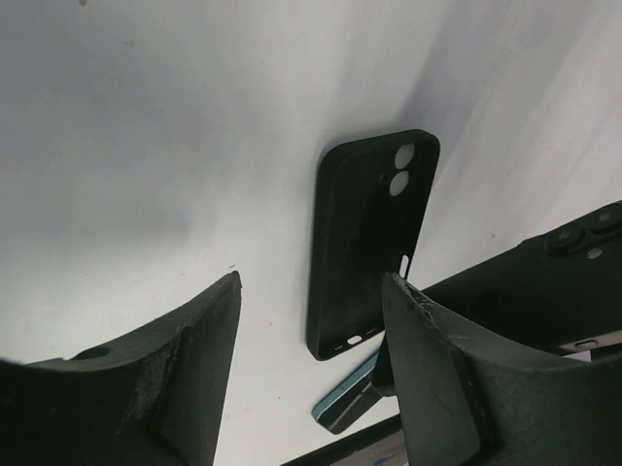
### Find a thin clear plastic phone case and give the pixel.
Not in the image

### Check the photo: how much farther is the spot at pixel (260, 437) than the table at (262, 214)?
Approx. 11.2 cm

